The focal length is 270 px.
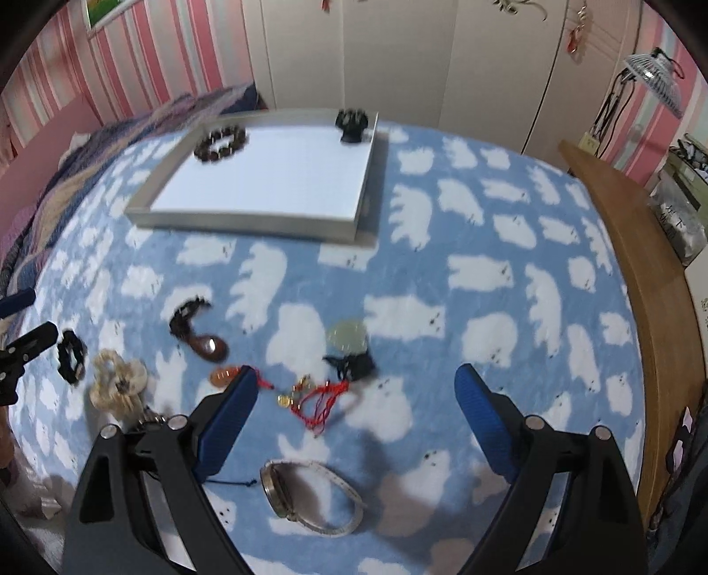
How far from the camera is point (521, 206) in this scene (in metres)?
0.304

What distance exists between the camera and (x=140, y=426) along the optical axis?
0.166 metres

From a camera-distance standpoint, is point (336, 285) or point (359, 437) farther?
point (336, 285)

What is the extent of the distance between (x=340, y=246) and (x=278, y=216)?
7.0cm

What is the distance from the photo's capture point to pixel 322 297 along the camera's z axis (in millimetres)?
247

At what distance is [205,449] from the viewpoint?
6.2 cm

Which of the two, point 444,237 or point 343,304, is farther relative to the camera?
point 444,237

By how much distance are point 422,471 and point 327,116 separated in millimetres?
470

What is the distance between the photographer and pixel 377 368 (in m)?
0.216

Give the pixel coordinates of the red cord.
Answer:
(321, 400)

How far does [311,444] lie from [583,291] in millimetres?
340

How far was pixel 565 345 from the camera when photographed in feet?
0.716

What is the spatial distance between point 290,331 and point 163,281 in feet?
0.551

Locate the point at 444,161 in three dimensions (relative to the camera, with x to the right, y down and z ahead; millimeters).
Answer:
(129, -184, 345)

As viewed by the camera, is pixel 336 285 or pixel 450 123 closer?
pixel 336 285

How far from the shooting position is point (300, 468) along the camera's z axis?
17.5 centimetres

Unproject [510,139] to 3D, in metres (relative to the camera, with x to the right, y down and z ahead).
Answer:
(0.679, -0.655, 0.911)

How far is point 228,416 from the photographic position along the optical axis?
81 millimetres
